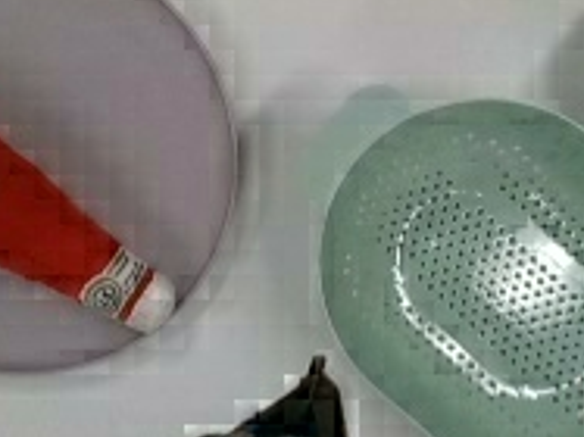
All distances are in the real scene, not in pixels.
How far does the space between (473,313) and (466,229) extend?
48 millimetres

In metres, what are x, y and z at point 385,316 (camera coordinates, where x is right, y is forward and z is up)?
(0.052, 0.536, -0.055)

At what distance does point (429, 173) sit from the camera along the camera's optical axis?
53.6 cm

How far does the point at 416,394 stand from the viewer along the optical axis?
530 mm

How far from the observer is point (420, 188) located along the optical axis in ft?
1.764

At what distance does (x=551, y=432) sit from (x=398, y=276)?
122 mm

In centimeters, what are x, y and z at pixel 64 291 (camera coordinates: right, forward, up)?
(-12.6, 53.0, -4.0)

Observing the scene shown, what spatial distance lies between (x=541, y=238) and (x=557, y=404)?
94 mm

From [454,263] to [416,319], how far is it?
38 mm

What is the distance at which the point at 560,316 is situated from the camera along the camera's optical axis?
1.794 feet

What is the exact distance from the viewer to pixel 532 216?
54.1cm

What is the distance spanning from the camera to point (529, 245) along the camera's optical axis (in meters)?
0.545

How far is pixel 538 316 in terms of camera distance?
548mm

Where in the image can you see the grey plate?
[14, 48]

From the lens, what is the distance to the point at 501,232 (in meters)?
0.545
